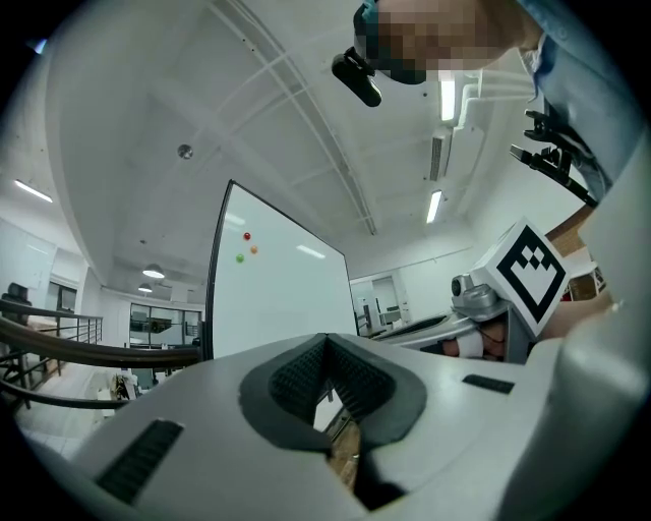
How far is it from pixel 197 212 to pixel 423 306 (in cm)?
624.5

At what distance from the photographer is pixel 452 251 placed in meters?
3.84

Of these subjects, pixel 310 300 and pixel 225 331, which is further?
pixel 310 300

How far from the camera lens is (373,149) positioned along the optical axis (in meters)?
2.12

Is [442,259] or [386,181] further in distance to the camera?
[442,259]

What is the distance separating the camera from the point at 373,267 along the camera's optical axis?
4687 millimetres

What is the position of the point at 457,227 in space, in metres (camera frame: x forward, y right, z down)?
(3.852, 4.066, -1.038)

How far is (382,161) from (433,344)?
307.1 centimetres

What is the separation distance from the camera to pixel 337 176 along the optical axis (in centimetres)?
264.9

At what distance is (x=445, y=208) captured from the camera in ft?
11.42

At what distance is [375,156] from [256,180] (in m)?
2.12

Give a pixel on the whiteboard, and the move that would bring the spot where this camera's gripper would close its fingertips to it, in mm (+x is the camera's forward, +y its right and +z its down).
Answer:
[274, 296], offset (505, -225, 97)

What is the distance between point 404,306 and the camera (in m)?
4.33

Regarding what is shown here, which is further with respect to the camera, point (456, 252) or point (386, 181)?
point (456, 252)

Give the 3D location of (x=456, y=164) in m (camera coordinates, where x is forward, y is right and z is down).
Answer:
(2.115, 2.489, -1.850)

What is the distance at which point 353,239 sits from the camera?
502.7 centimetres

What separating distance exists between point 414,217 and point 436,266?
162.7 cm

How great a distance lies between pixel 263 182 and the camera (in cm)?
251.1
